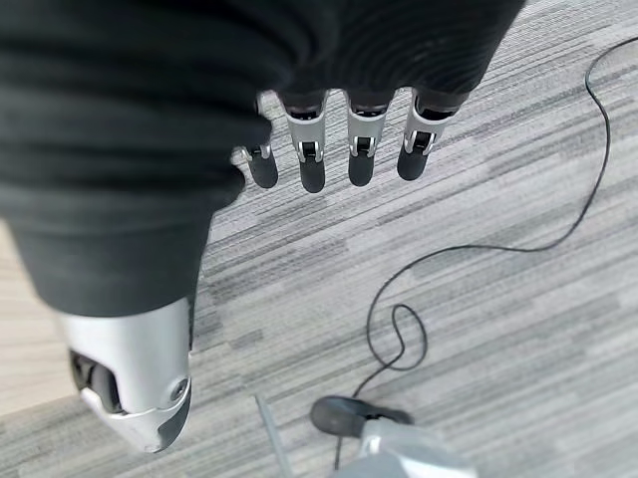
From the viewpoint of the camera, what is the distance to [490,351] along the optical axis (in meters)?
0.56

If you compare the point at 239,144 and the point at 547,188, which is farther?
the point at 547,188

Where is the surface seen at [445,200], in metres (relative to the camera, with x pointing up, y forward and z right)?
(0.099, 0.602, 0.271)

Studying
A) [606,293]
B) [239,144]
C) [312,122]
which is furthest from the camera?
[606,293]

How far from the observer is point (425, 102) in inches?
4.15

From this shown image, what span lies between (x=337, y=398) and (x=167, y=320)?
581 millimetres

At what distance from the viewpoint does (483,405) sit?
0.56 meters

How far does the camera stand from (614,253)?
55.6 cm

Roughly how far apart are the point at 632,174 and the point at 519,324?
1.123 ft

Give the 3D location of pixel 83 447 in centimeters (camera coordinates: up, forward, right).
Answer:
(-38.8, 62.3, -43.6)

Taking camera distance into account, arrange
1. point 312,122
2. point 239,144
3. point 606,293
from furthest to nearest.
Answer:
point 606,293 > point 312,122 > point 239,144

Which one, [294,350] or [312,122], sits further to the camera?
[294,350]

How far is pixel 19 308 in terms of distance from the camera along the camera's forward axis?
1.036 feet

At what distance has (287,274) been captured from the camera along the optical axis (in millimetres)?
619

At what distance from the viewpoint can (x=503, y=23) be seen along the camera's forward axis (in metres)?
0.07

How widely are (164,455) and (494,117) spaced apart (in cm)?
90.8

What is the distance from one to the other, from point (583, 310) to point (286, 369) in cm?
54.3

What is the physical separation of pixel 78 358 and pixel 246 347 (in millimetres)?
563

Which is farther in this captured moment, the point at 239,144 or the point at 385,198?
the point at 385,198

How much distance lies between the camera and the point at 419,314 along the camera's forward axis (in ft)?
1.92

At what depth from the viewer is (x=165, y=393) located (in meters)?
0.08

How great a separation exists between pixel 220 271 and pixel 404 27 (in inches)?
23.62

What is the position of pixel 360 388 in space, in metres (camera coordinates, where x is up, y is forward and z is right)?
(-0.252, 0.583, 0.106)
